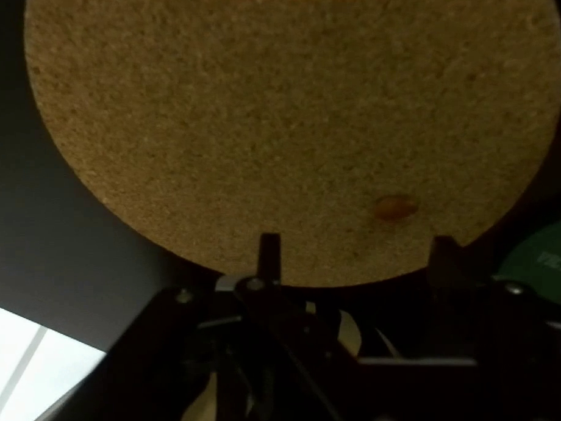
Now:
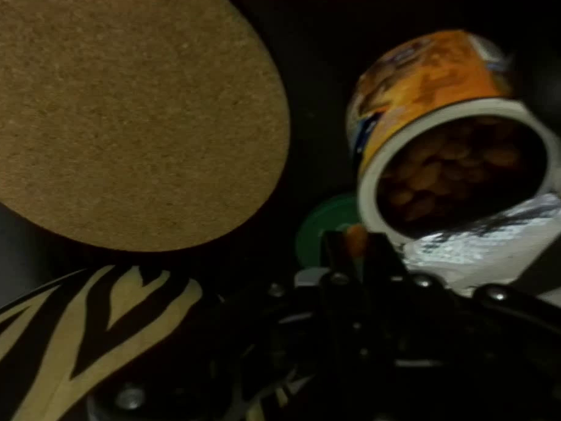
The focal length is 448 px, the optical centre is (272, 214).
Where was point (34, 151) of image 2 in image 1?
[175, 173]
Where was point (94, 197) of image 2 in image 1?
[250, 225]
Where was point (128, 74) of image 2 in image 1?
[301, 52]
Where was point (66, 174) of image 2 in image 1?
[215, 199]
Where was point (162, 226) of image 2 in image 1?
[337, 257]
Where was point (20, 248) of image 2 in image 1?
[166, 280]
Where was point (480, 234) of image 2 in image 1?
out of view
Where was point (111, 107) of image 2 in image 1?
[275, 105]
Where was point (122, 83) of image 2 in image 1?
[292, 68]
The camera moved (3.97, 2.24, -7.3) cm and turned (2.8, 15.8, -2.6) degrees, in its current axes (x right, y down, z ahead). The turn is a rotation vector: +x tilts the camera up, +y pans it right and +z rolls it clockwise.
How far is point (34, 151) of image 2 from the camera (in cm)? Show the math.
Same point in image 1: (175, 173)
Lens distortion: small
Corrected for the turn = (175, 173) rotated by (-2.8, -15.8, 2.6) degrees = (36, 184)
Disparity in y = 184 - 151 = 33 px
Pixels from centre = 184 - 214 = -30 px
Depth = (focal length * move down - pixels from centre * move ahead) / disparity = (448 * 2.24 - (-30) * (-7.3)) / 33 = (1003.52 - 219) / 33 = 784.52 / 33 = 23.8 cm
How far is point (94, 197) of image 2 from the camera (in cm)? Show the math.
Same point in image 1: (250, 225)
Lens distortion: small
Corrected for the turn = (250, 225) rotated by (-2.8, -15.8, 2.6) degrees = (120, 244)
Disparity in y = 244 - 197 = 47 px
Pixels from centre = 244 - 214 = 30 px
Depth = (focal length * move down - pixels from centre * move ahead) / disparity = (448 * 2.24 - 30 * (-7.3)) / 47 = (1003.52 - (-219)) / 47 = 1222.52 / 47 = 26.0 cm
